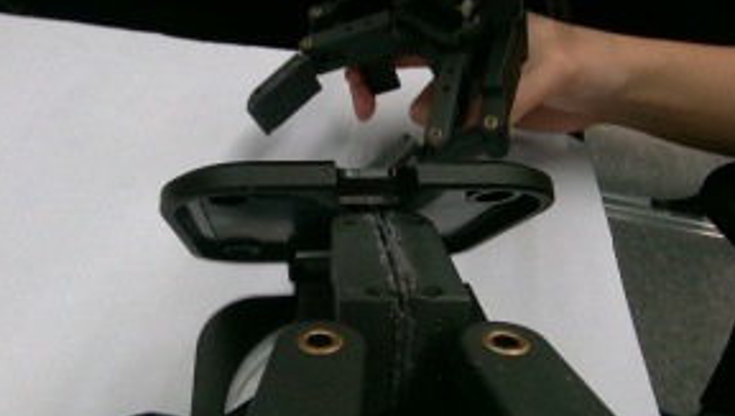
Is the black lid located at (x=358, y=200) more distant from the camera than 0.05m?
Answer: Yes
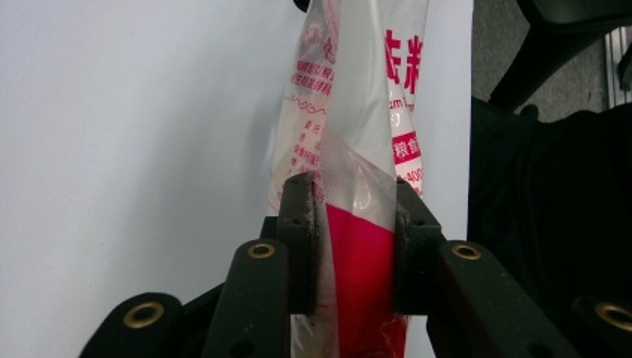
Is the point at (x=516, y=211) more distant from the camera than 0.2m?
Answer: Yes
